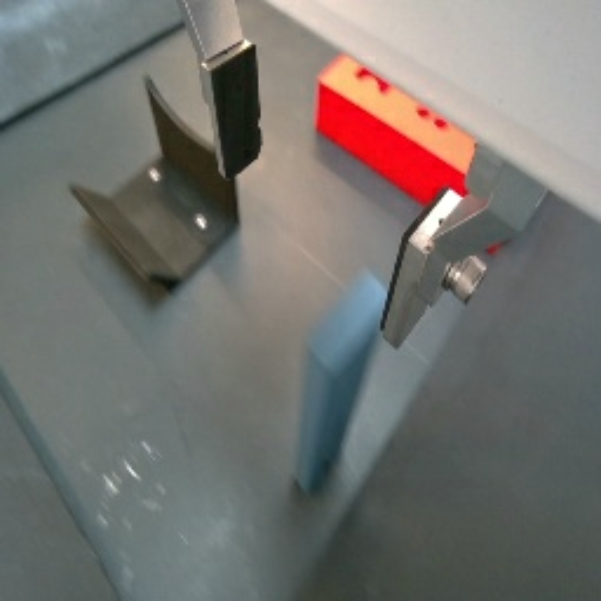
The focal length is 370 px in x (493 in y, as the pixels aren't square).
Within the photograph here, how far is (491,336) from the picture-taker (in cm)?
28.2

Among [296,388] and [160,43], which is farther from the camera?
[160,43]

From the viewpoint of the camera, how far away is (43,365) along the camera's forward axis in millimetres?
303

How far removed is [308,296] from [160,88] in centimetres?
30.9

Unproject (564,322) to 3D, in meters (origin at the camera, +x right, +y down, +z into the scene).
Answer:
(0.186, 0.012, 0.248)

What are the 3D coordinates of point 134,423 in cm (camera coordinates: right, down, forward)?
(-12.4, 7.2, 28.4)

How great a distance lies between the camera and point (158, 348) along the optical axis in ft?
1.027

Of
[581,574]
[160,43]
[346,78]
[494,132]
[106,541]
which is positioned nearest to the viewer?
[494,132]

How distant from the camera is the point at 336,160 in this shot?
424 mm

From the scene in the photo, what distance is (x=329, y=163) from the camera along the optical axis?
421mm

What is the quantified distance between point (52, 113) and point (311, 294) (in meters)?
0.370

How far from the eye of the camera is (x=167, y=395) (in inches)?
11.63

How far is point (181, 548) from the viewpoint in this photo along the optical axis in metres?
0.249

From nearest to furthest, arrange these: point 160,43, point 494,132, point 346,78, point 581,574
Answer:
point 494,132 → point 581,574 → point 346,78 → point 160,43

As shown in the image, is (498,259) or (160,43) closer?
(498,259)

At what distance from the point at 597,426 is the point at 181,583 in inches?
10.02

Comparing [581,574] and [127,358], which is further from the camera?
[127,358]

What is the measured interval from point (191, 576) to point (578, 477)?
22.9 cm

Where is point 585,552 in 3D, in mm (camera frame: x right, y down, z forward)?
(126, 82, 158)

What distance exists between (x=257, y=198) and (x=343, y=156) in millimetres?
113

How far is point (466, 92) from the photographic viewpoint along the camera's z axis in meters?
0.069

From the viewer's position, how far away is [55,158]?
411 mm

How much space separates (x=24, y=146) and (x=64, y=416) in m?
0.275
